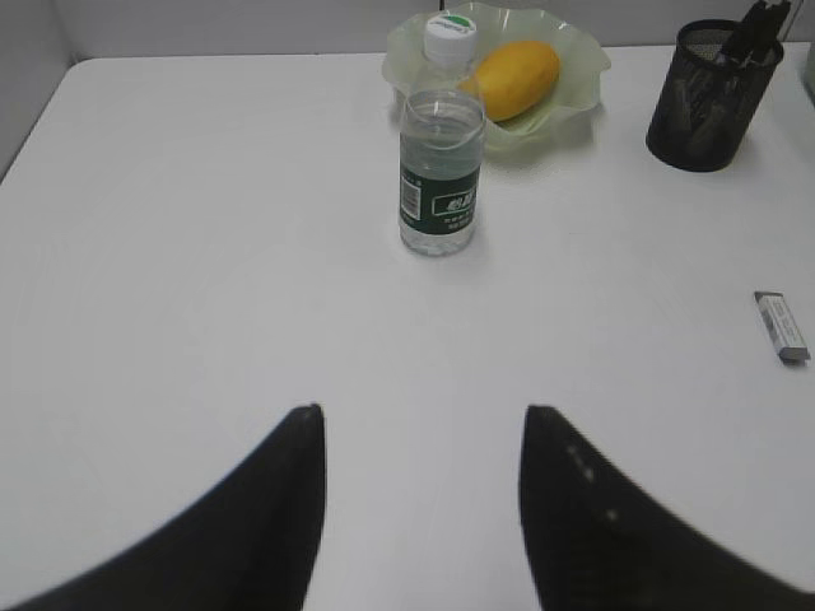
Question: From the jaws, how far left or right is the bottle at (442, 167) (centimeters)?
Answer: 1.9 cm to the right

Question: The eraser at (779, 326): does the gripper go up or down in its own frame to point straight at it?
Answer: down

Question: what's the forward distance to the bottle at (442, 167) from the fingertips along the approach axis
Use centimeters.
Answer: 32.2 cm

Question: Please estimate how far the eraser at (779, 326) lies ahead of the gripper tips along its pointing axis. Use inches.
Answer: 11.6 in

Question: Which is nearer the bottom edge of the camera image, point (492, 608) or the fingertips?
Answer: point (492, 608)

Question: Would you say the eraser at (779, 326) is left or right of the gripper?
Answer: right

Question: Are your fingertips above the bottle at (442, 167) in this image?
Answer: no

